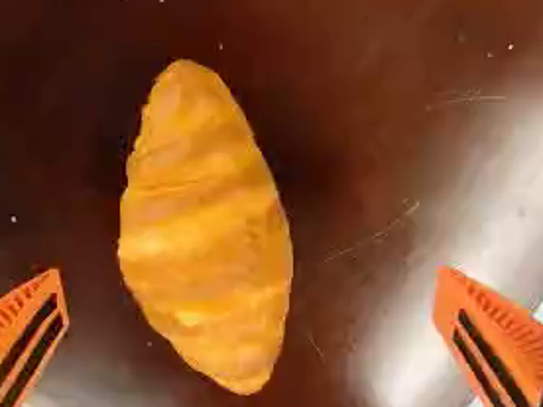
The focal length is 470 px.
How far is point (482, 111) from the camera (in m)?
0.196
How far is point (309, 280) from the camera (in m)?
0.215
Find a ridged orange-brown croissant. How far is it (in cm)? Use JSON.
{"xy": [205, 236], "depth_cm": 16.3}
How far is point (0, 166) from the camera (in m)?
0.197
